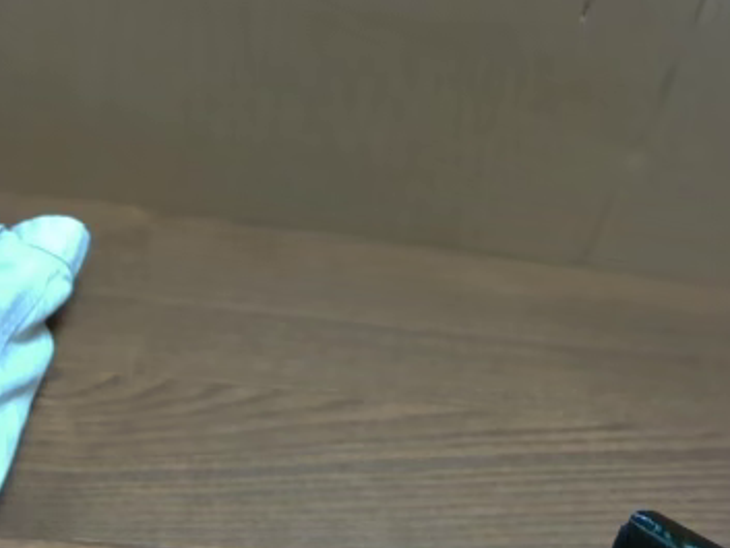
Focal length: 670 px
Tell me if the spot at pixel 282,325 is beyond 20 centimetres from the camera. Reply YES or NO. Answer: YES
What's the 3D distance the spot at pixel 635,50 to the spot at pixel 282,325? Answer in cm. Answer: Looks like 38.8 centimetres.
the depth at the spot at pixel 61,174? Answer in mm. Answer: About 563 millimetres.
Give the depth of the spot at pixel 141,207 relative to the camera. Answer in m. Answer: About 0.590 metres.
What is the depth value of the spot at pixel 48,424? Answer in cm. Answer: Around 33.1 centimetres.
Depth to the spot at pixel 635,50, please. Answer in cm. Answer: About 60.0 centimetres from the camera.
